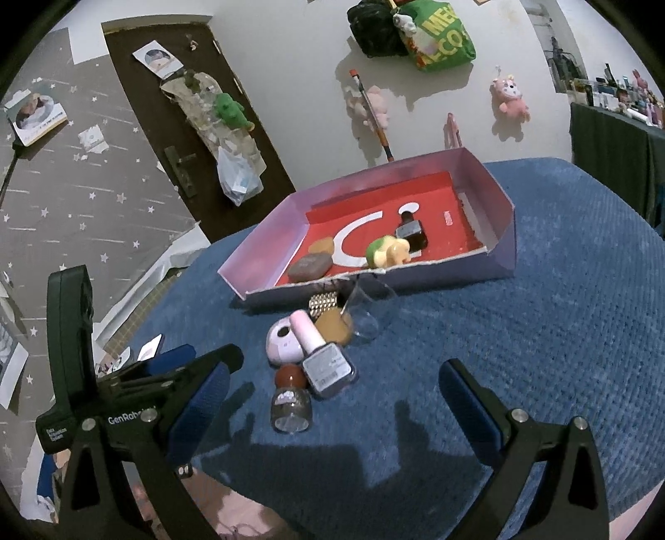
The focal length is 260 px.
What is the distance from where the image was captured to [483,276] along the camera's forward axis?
0.20 m

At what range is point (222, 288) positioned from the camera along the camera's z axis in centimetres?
42.3

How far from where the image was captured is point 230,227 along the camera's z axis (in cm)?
110.4

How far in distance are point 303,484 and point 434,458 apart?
0.09m

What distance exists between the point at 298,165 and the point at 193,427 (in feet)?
5.45

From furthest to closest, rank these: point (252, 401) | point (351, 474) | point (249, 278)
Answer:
point (249, 278), point (252, 401), point (351, 474)

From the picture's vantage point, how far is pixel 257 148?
1.29 m

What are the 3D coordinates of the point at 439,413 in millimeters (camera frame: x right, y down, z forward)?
(68, 80, 138)

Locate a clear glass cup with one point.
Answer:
(366, 308)

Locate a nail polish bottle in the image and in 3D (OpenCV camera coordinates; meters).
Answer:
(326,362), at (-0.005, 0.054, 0.182)

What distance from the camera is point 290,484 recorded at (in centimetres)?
13.6

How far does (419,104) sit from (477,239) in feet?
4.03

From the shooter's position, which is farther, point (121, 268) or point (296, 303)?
point (121, 268)

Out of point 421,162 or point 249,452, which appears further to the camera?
point 421,162

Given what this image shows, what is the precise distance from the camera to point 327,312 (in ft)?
0.76

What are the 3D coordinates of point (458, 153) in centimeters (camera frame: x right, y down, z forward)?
(18.5, -19.9, 30.6)

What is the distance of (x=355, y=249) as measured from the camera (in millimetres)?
333

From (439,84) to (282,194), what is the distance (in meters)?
1.14

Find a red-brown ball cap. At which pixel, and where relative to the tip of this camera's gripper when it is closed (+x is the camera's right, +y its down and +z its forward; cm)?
(290, 376), offset (-3.4, 3.2, 5.8)

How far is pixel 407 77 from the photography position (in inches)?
36.28
